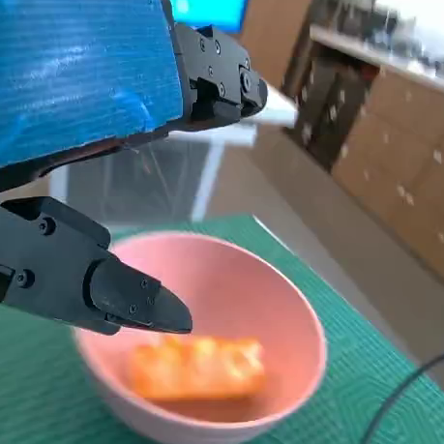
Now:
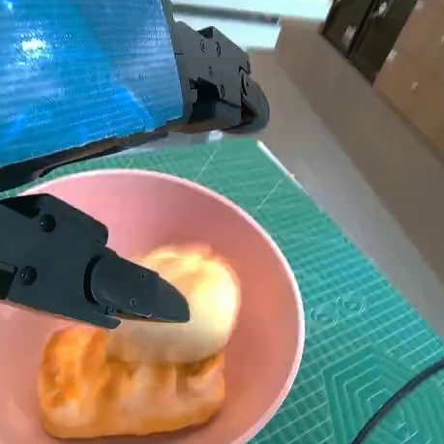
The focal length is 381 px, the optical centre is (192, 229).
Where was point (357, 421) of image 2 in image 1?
[362, 426]
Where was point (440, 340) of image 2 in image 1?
[415, 368]
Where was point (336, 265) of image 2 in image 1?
[328, 312]
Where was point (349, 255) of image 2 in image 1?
[338, 306]
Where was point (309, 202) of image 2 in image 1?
[300, 265]
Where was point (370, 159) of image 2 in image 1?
[335, 238]
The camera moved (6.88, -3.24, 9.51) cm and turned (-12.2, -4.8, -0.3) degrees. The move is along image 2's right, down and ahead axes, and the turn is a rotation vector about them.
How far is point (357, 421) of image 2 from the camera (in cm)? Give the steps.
In image 1: (362, 426)
Lens distortion: small
With the camera's turn undone = (362, 426) rotated by (12.2, 4.8, 0.3) degrees = (385, 339)
Disparity in y = 339 − 421 = -82 px
Pixels from centre = 339 − 229 = 110 px
Depth = (focal length × move down − pixels from centre × move ahead) / disparity = (381 × (-3.24) − 110 × 9.51) / (-82) = (-1234.44 − 1046.1) / (-82) = -2280.54 / (-82) = 27.8 cm
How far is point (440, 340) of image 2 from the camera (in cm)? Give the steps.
In image 1: (415, 368)
Lens distortion: small
With the camera's turn undone = (415, 368) rotated by (12.2, 4.8, 0.3) degrees = (446, 288)
Disparity in y = 288 − 340 = -52 px
Pixels from centre = 288 − 229 = 59 px
Depth = (focal length × move down − pixels from centre × move ahead) / disparity = (381 × (-3.24) − 59 × 9.51) / (-52) = (-1234.44 − 561.09) / (-52) = -1795.53 / (-52) = 34.5 cm
